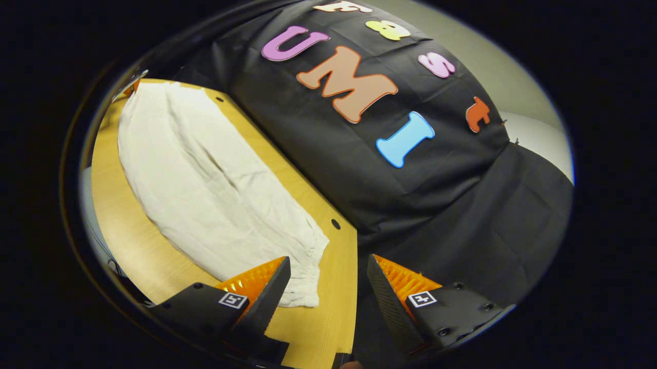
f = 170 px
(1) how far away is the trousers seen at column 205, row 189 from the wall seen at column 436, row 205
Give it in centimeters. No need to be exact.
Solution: Around 96 cm.
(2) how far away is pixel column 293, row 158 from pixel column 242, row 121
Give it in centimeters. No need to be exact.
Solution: Around 34 cm.
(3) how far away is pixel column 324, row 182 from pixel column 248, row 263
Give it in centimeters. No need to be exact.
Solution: Around 55 cm.
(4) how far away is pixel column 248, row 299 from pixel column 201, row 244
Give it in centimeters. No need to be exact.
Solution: Around 16 cm.
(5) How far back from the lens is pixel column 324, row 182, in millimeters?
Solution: Around 726 mm.
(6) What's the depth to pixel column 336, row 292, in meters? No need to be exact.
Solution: Around 0.34 m.
